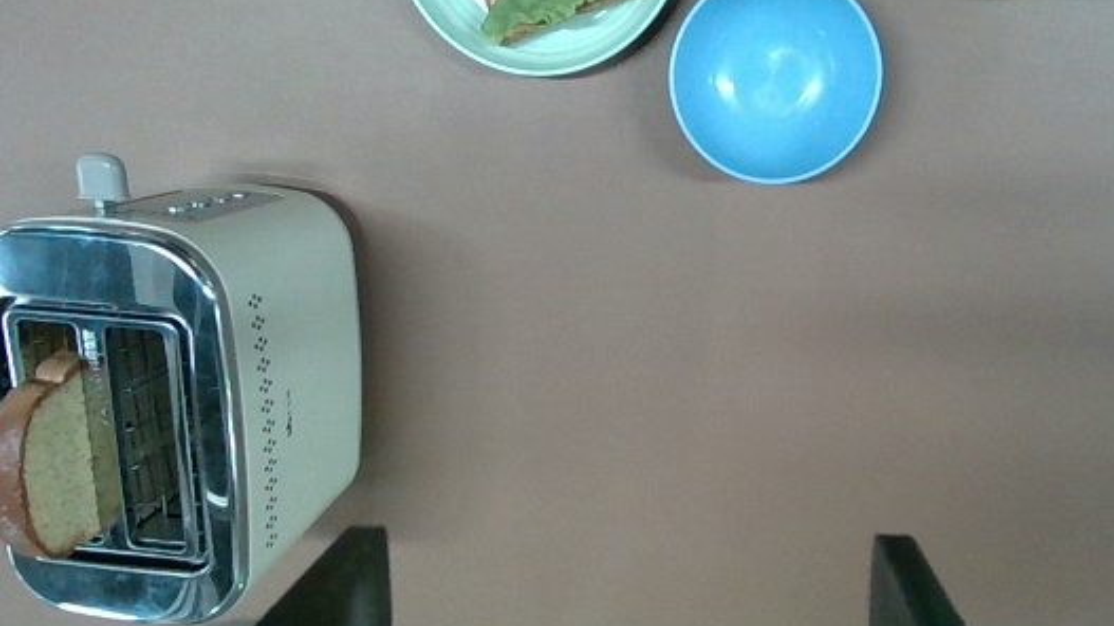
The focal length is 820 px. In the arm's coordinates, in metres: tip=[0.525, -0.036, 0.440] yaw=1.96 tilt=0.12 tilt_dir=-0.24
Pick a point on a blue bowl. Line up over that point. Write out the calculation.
Blue bowl: pixel (776, 60)
Spot straight below the gripper: (713, 239)
Gap right in the image ≈ 0.045 m
Gap up in the image ≈ 0.125 m
Image right, in the arm's axes = (cos(yaw), sin(yaw)) = (cos(1.96), sin(1.96)) = (-0.379, 0.925)
Image up, in the arm's axes = (-sin(yaw), cos(yaw)) = (-0.925, -0.379)
Move = gap right × image right + gap up × image up = 0.045 × (-0.379, 0.925) + 0.125 × (-0.925, -0.379) = (-0.133, -0.006) m
Target = tip + move = (0.525, -0.036) + (-0.133, -0.006) = (0.392, -0.042) m
Length of the move = √((-0.133)² + (-0.006)²) = 0.133 m
Lined up before moving (within 0.02 m)? 0.133 ≥ 0.02, so no
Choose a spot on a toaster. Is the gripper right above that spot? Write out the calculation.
Toaster: pixel (203, 303)
Spot straight below the gripper: (713, 239)
Gap right in the image ≈ -0.274 m
Gap up in the image ≈ -0.007 m
Image right, in the arm's axes = (cos(yaw), sin(yaw)) = (cos(1.96), sin(1.96)) = (-0.379, 0.925)
Image up, in the arm's axes = (-sin(yaw), cos(yaw)) = (-0.925, -0.379)
Move = gap right × image right + gap up × image up = -0.274 × (-0.379, 0.925) + (-0.007) × (-0.925, -0.379) = (0.110, -0.251) m
Target = tip + move = (0.525, -0.036) + (0.110, -0.251) = (0.635, -0.287) m
Length of the move = √(0.110² + (-0.251)²) = 0.274 m
Lined up (within 0.02 m)? 0.274 ≥ 0.02, so no
